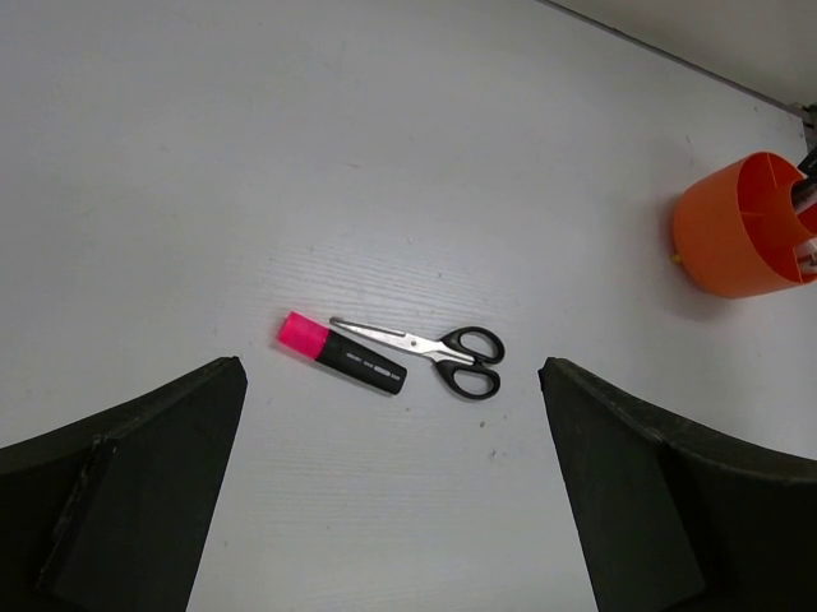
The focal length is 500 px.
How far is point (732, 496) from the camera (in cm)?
6.3
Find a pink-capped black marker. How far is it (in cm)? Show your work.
Location: (319, 343)
Edges: (283, 325), (402, 384)
Apparent size = sqrt((402 - 283)^2 + (384 - 325)^2) = 133 px
Real size ≈ 10.4 cm
Distance from the camera = focal length * real size / apparent size = 500 * 10.4 / 133 = 39.1 cm
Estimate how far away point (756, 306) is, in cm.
61.9
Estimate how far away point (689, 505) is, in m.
0.073
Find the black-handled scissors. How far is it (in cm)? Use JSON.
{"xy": [452, 357], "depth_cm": 43.0}
